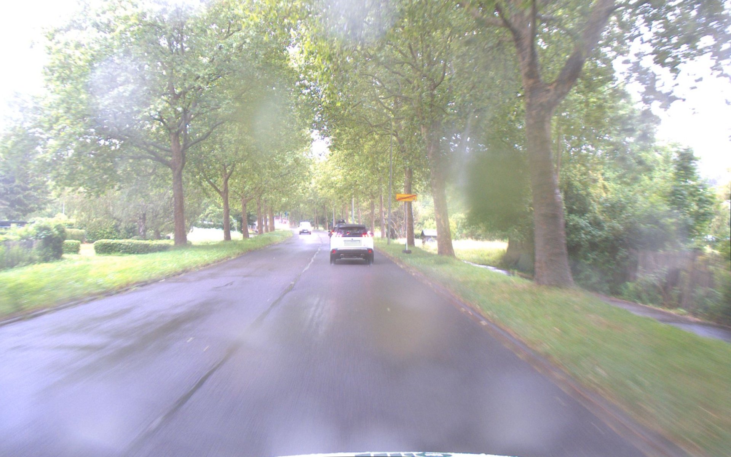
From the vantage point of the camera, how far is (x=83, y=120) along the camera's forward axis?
2600 centimetres

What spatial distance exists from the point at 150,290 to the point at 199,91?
21.7 m

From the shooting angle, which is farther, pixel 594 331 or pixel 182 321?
pixel 182 321

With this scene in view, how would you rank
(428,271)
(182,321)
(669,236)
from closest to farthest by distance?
(182,321), (428,271), (669,236)

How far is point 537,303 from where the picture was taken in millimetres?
10939

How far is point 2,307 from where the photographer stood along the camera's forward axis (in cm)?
998

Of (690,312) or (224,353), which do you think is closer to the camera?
(224,353)

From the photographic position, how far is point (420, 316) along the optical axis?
1051 cm

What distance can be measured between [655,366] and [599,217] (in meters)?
21.8

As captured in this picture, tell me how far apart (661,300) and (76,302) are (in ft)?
60.1

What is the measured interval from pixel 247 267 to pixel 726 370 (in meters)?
18.6

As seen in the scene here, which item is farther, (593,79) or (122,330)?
(593,79)

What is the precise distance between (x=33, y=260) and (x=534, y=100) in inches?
1339

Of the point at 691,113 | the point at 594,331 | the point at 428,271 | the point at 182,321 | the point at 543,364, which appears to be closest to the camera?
the point at 543,364

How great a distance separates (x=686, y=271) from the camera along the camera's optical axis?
66.6 ft

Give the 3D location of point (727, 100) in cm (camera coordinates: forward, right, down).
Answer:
(1242, 718, -239)

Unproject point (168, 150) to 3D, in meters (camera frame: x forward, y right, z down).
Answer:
(35.03, -11.56, -4.04)

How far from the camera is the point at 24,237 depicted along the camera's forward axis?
39.1 meters

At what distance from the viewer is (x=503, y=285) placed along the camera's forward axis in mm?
13966

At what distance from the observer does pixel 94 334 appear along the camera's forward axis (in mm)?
8651

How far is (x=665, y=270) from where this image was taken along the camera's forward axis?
21.4 m

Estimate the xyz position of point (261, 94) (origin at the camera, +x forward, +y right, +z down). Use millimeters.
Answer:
(35394, -6323, -7155)

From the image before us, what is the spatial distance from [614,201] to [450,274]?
450 inches
